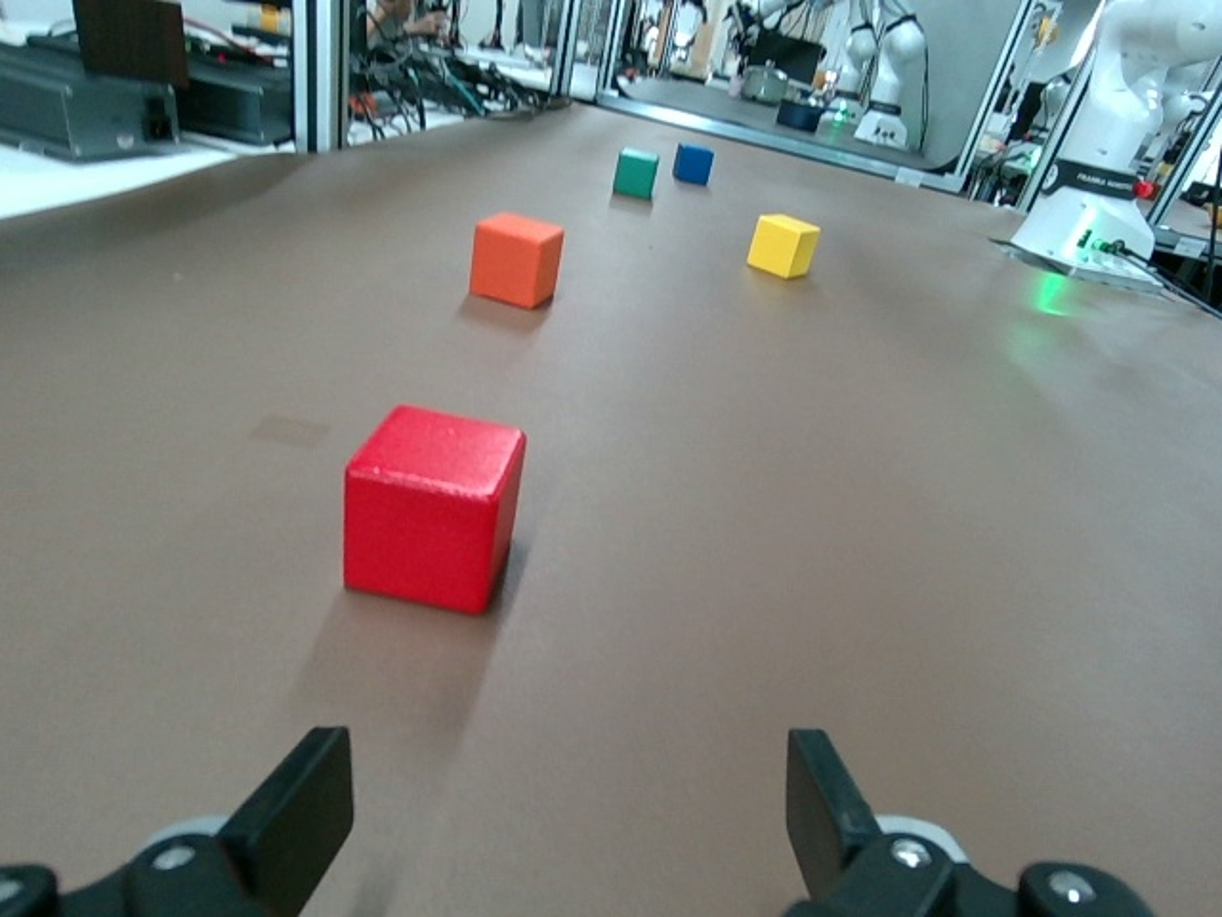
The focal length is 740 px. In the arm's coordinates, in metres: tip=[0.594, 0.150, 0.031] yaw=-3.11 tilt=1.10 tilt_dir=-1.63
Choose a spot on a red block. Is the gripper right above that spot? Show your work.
Red block: at (430, 482)
Where the gripper would land: (548, 848)
Offset right in the image ~ -0.049 m
Offset up in the image ~ 0.086 m
Image right, in the arm's axes = (cos(yaw), sin(yaw)) = (cos(-3.11), sin(-3.11)) = (-1.000, -0.032)
Image up, in the arm's axes = (-sin(yaw), cos(yaw)) = (0.032, -1.000)
Move = offset right * image right + offset up * image up = -0.049 * (-1.000, -0.032) + 0.086 * (0.032, -1.000) = (0.052, -0.084) m
Target = tip + move = (0.594, 0.150) + (0.052, -0.084) = (0.646, 0.066) m
Distance to move = sqrt(0.052**2 + (-0.084)**2) = 0.099 m
Lined up (within 0.02 m)? 0.099 >= 0.02, so no
